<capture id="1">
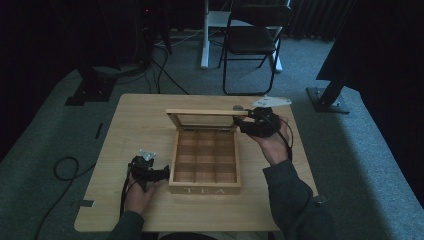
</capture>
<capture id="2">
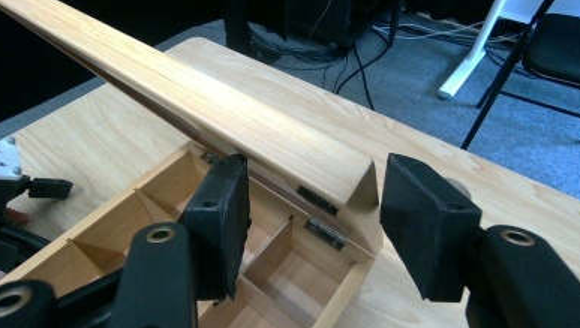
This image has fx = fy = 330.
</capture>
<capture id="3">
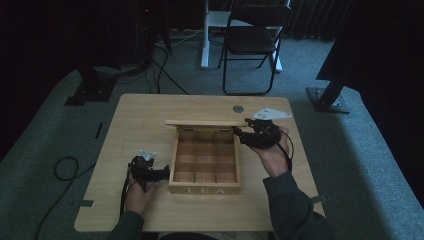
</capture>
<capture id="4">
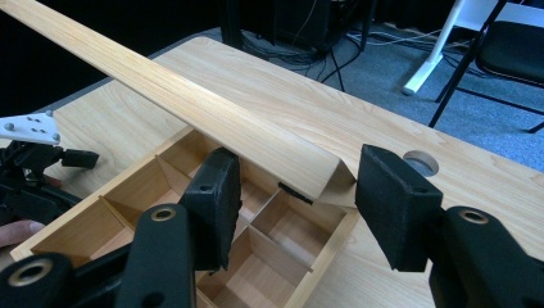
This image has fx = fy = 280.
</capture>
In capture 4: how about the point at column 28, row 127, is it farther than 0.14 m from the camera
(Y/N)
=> Y
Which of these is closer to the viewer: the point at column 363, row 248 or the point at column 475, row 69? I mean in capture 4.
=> the point at column 363, row 248
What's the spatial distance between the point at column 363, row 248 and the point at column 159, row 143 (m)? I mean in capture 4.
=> 0.33 m
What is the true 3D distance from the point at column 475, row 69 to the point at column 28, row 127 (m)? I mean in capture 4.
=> 1.99 m
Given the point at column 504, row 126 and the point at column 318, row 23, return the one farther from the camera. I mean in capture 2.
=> the point at column 318, row 23
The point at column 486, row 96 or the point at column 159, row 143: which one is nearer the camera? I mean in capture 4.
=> the point at column 159, row 143
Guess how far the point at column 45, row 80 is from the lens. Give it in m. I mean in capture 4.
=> 1.25 m
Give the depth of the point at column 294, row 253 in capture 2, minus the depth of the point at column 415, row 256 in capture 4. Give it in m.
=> 0.27 m
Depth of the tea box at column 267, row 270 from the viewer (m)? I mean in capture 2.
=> 0.31 m
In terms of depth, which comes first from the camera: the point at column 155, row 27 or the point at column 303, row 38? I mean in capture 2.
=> the point at column 155, row 27
